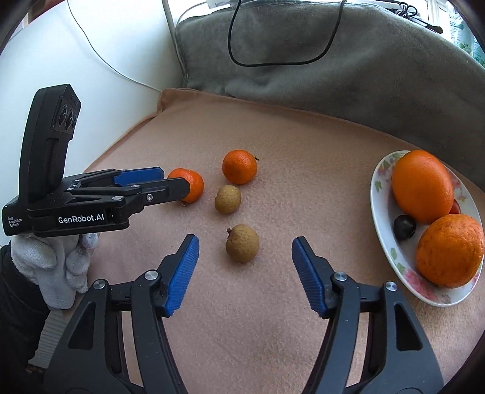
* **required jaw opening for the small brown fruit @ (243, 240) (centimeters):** 2.5
